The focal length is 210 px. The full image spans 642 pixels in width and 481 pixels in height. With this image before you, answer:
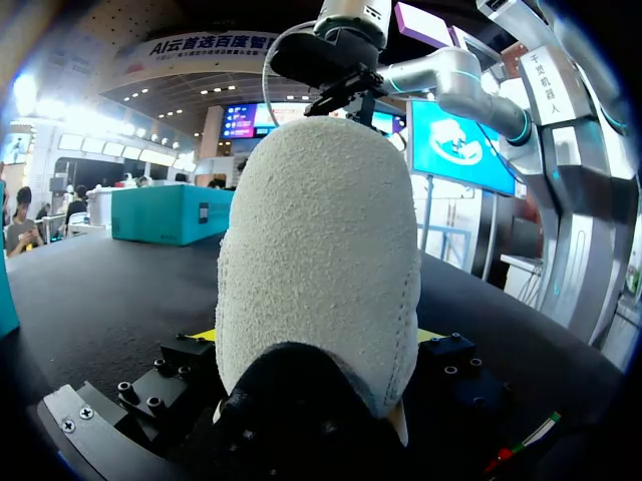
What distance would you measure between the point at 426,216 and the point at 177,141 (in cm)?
762.3

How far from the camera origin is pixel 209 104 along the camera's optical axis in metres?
5.52

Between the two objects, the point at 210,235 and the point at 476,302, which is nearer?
the point at 476,302

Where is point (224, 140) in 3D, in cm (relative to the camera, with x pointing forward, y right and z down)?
(614.0, -327.6, -359.5)

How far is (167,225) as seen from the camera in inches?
15.73

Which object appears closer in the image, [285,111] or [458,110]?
[458,110]

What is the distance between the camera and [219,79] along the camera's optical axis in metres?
4.60

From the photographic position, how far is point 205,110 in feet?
18.57

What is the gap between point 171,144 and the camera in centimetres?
526.6

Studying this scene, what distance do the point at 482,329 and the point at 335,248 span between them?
228mm

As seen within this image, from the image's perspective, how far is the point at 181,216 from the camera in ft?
1.31

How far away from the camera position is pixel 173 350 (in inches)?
2.32

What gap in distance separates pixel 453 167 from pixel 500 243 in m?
0.88

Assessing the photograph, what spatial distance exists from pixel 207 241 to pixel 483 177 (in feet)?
6.13

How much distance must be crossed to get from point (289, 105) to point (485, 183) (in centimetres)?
701.4

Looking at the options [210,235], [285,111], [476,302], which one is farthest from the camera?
[285,111]

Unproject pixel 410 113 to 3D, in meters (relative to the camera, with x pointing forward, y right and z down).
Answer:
(1.312, 0.710, -1.026)

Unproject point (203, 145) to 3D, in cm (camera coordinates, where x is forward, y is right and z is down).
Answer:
(582.8, -393.3, -336.5)

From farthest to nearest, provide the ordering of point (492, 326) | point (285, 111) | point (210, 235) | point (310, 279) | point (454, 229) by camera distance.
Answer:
1. point (285, 111)
2. point (454, 229)
3. point (210, 235)
4. point (492, 326)
5. point (310, 279)

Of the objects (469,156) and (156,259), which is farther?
(469,156)

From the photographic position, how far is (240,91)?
18.025 ft

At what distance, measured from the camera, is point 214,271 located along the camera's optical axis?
0.964 ft

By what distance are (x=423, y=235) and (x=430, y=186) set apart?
40.1 cm
